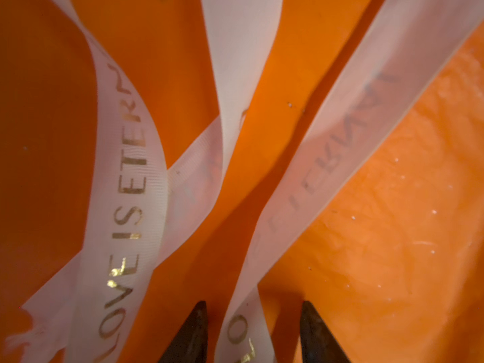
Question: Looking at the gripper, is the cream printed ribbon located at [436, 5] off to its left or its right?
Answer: right

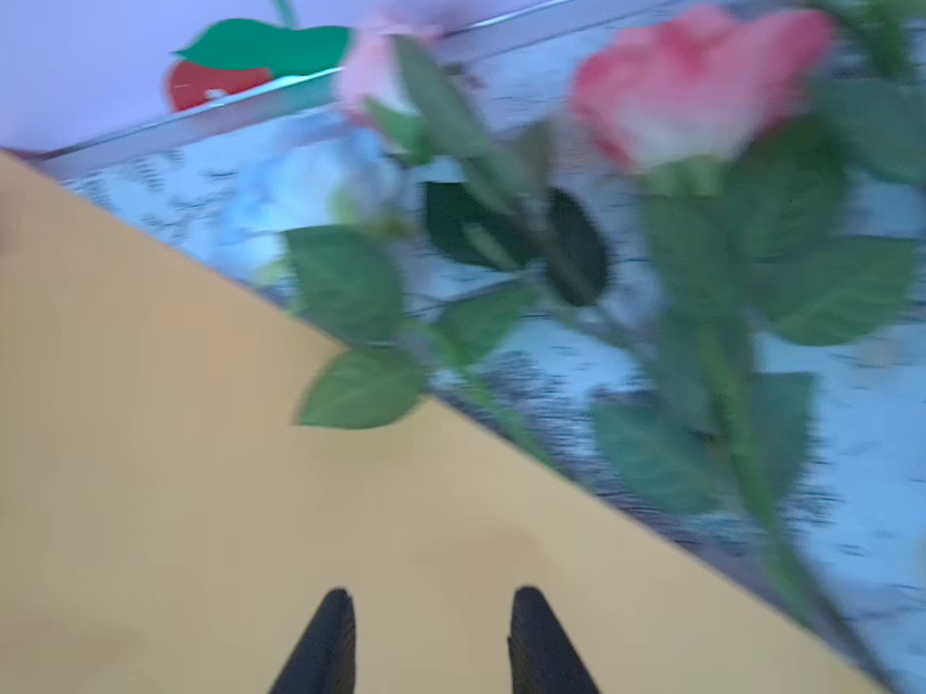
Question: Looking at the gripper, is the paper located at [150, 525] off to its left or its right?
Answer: left

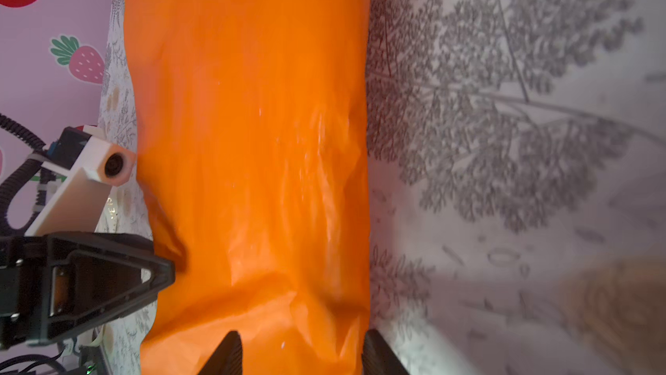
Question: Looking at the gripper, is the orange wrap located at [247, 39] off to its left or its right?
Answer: left

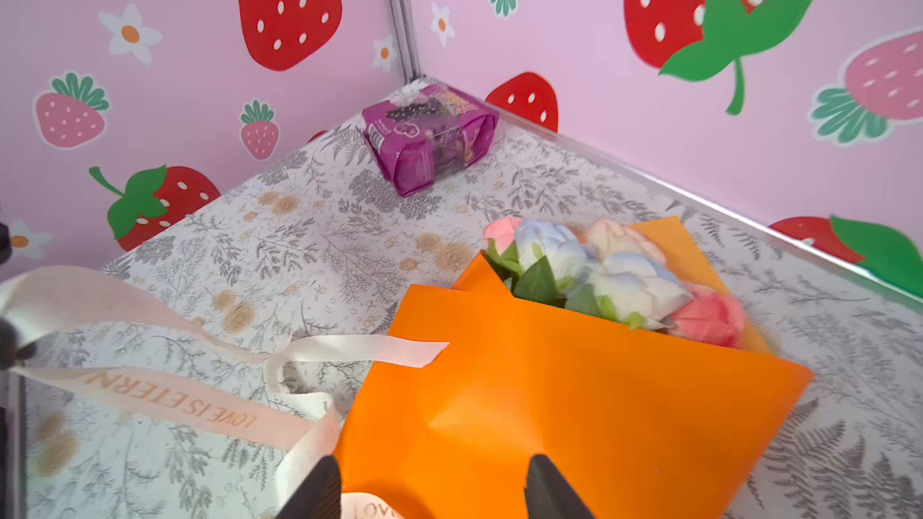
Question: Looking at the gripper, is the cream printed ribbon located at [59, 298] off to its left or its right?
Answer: left

